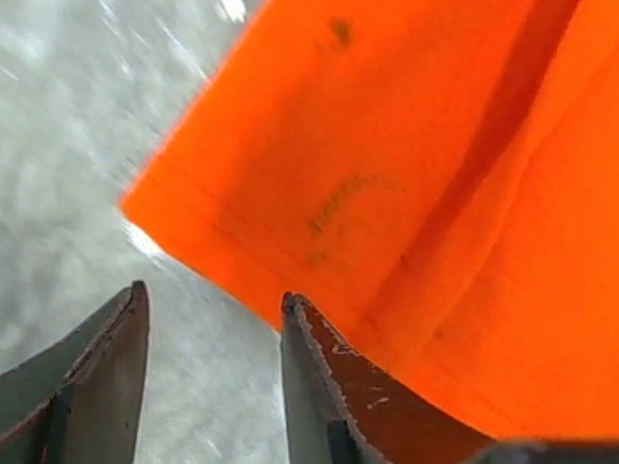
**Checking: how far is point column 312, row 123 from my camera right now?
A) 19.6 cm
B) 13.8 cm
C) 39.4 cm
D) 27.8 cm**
A)

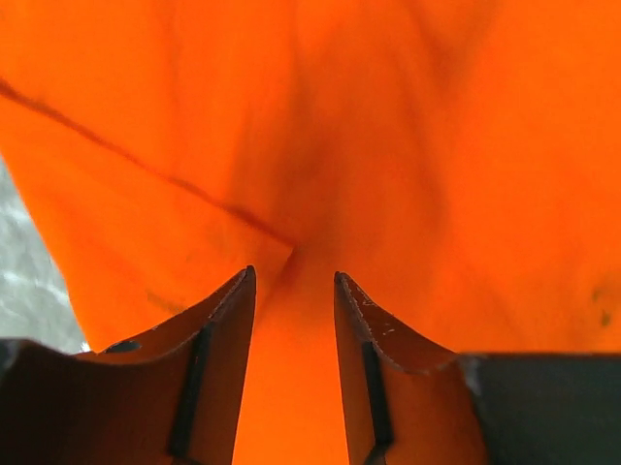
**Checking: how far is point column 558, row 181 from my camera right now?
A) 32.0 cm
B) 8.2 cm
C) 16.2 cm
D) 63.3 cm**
C)

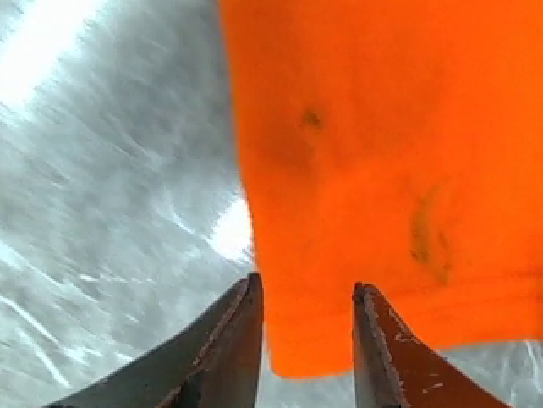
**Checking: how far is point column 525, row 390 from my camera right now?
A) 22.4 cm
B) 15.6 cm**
A)

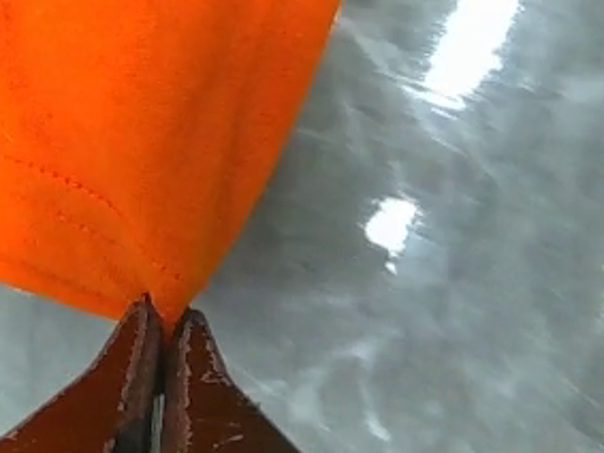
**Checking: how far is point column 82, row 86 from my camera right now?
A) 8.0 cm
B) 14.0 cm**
B)

